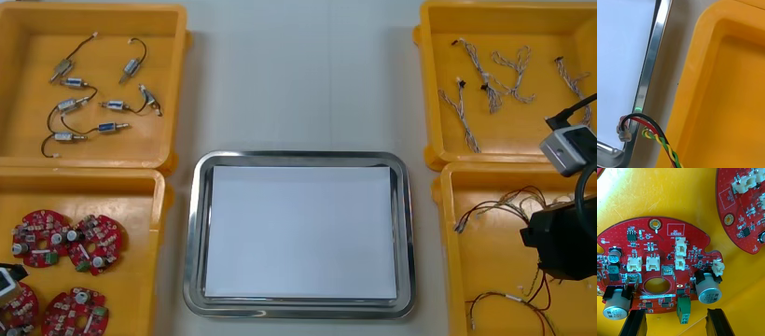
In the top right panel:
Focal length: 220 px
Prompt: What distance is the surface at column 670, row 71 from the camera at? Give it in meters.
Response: Approximately 0.275 meters.

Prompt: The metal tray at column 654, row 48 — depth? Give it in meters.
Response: I'd estimate 0.243 meters.

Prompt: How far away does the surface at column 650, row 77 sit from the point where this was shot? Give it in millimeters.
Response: Around 249 millimeters.

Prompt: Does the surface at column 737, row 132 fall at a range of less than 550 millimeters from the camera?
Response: yes

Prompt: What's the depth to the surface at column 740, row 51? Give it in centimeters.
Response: 25.2 centimeters or so.

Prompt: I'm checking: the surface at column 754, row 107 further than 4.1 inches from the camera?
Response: yes

